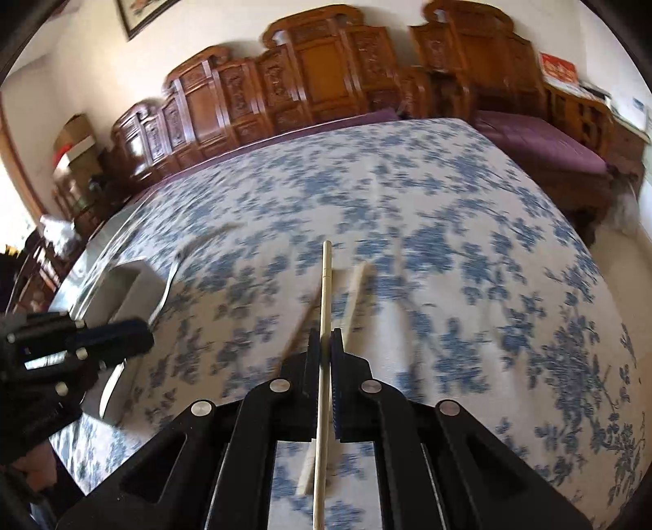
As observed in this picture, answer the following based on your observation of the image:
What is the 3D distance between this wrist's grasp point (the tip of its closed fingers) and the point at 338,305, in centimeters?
7.9

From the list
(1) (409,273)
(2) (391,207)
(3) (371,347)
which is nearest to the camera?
(3) (371,347)

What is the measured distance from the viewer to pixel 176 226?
41.7 cm

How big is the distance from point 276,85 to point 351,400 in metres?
1.361

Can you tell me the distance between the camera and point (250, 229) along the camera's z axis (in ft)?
1.063

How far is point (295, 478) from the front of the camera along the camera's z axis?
0.121 m

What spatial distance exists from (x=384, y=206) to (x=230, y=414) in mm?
266

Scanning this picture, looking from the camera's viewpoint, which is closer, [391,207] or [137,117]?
[391,207]

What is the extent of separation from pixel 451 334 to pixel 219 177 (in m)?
0.574

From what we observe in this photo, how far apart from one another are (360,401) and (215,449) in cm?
5.0

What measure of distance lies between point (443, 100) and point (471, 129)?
12.48 inches

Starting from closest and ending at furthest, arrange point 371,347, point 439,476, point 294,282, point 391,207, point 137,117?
1. point 439,476
2. point 371,347
3. point 294,282
4. point 391,207
5. point 137,117

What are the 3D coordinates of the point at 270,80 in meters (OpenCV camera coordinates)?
(-0.272, -0.977, 0.964)

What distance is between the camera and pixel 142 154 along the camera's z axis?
129.3 centimetres

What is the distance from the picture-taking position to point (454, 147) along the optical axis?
0.356 meters

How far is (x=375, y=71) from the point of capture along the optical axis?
86.4 cm

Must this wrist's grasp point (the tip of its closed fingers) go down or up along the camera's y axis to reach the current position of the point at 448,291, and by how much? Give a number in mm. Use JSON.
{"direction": "up", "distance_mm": 24}

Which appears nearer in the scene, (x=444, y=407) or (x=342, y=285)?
(x=444, y=407)

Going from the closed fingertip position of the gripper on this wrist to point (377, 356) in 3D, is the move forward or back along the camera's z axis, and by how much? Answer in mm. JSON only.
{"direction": "forward", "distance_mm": 39}

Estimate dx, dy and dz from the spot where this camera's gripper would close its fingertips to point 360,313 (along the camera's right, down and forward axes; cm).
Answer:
(2.7, -0.7, 6.6)

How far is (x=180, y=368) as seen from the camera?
20.0 centimetres

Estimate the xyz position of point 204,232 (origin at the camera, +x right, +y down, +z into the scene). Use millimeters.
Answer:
(-187, -67, 358)

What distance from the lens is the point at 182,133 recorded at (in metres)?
1.183

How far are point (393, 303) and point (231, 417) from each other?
0.152m

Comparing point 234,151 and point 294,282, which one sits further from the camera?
point 234,151

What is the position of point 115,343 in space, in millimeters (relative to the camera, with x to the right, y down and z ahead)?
(-118, 38, 101)

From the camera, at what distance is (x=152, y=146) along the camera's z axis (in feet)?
4.109
